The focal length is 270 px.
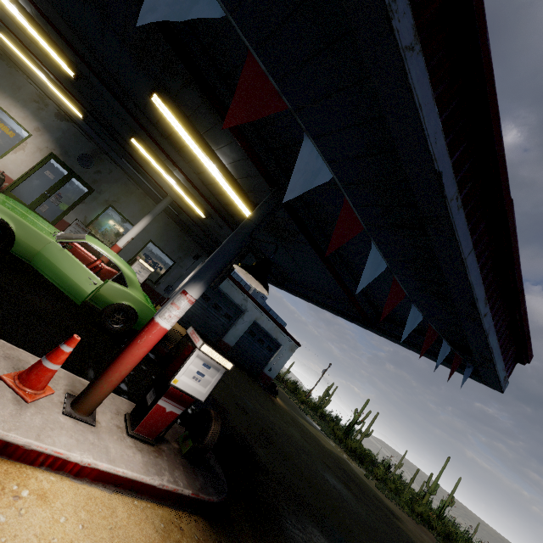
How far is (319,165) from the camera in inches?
66.8

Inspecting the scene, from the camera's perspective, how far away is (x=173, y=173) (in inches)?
319

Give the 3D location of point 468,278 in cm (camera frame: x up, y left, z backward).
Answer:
(-7, -195, -269)

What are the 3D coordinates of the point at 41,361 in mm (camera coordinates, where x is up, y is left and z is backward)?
(-999, 2570, -3029)

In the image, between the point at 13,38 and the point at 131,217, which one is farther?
the point at 131,217

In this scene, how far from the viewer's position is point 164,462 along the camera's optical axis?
3674mm

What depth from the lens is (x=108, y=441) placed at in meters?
3.24

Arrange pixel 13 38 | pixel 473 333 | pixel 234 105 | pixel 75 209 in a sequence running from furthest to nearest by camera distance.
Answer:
pixel 75 209, pixel 13 38, pixel 473 333, pixel 234 105

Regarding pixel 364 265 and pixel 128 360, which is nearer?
pixel 128 360

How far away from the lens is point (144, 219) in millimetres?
9750

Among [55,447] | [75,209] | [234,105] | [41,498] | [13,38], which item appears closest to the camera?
[234,105]

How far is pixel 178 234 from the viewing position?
14.2 meters

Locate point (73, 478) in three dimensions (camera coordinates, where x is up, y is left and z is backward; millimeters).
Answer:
(-2087, 2001, -2742)

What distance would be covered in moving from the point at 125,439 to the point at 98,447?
1.60 feet

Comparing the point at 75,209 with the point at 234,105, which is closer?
the point at 234,105

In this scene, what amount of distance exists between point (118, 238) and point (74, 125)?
191 inches

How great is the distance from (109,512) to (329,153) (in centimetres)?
441

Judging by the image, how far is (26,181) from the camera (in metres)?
10.8

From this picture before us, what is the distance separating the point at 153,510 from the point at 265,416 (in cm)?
1010

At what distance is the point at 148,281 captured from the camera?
13906mm

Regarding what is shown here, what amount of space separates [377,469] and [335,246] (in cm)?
4091

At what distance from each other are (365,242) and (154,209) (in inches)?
328

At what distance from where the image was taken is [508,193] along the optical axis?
101 inches
